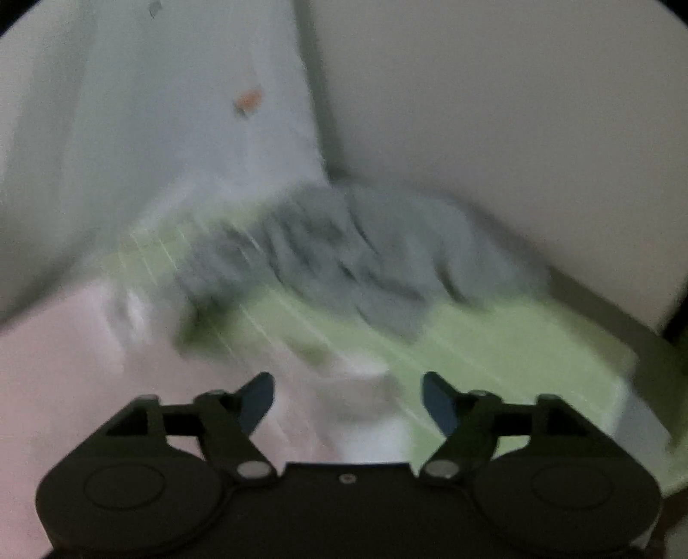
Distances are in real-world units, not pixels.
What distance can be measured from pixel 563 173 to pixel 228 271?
15.88 inches

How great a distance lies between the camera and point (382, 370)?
235 millimetres

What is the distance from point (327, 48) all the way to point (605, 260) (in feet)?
1.75

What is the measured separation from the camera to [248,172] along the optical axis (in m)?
0.52

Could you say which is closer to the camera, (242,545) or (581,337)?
(242,545)

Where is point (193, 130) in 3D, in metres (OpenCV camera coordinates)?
(-0.257, -0.274, 0.437)

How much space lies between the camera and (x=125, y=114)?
34.0 cm

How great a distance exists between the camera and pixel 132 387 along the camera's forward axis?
0.22 meters

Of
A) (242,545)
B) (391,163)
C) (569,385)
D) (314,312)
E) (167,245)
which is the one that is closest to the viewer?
(242,545)

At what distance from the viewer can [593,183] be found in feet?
0.86

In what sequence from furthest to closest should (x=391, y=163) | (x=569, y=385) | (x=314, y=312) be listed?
(x=391, y=163)
(x=314, y=312)
(x=569, y=385)

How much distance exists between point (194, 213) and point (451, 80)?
1.395ft

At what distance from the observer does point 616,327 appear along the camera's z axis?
22.1 centimetres

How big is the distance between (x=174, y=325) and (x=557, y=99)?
475 millimetres

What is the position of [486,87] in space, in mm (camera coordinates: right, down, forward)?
(173, -256, 305)

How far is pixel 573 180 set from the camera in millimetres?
282

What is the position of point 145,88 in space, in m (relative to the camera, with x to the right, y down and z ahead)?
(-0.310, -0.318, 0.340)

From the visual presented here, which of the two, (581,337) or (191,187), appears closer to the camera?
(581,337)

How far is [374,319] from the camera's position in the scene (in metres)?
0.27

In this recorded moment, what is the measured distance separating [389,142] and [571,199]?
0.30m

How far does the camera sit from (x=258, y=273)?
1.102 feet

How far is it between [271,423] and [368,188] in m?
0.26

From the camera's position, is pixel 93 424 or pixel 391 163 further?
pixel 391 163
